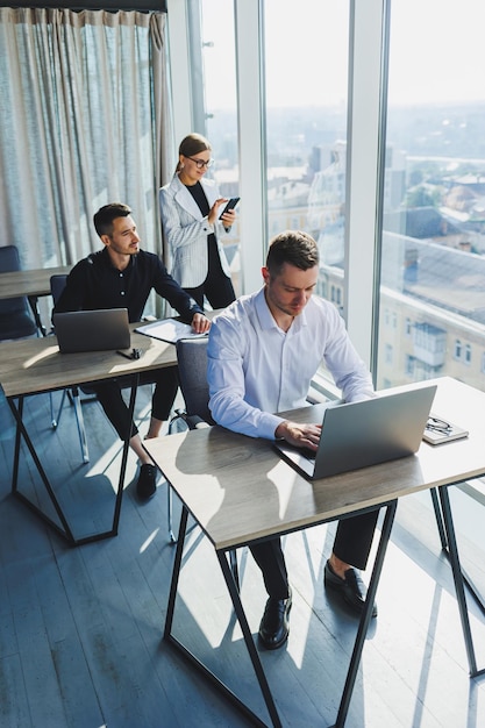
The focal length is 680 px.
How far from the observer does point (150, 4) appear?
5.23 meters

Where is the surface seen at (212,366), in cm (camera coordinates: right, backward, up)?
(-10, -219, -1)

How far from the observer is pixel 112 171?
536cm

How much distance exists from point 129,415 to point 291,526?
1.43 meters

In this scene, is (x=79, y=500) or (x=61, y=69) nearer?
(x=79, y=500)

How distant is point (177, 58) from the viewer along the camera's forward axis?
5297 mm

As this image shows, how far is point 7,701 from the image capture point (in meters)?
2.06

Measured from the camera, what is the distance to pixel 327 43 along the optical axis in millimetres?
3559

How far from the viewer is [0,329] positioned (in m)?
4.36

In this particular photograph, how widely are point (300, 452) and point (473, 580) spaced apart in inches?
41.5

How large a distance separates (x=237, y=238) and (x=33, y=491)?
2.45 metres

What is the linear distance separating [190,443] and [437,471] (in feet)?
2.34

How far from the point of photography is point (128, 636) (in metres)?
2.29

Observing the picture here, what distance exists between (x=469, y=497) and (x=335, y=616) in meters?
0.94

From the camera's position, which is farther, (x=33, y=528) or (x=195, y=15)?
(x=195, y=15)

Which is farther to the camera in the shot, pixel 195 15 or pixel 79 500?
pixel 195 15

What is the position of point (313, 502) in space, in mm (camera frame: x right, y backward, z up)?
(177, -1692, -346)

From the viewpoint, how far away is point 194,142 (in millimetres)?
3617

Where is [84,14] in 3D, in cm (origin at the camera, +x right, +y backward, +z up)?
(-116, -500, 257)

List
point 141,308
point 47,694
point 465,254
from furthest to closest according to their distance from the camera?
point 141,308, point 465,254, point 47,694

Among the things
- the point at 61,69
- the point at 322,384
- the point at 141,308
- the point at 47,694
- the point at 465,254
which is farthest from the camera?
the point at 61,69

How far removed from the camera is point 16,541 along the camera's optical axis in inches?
113

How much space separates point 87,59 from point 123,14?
0.44m
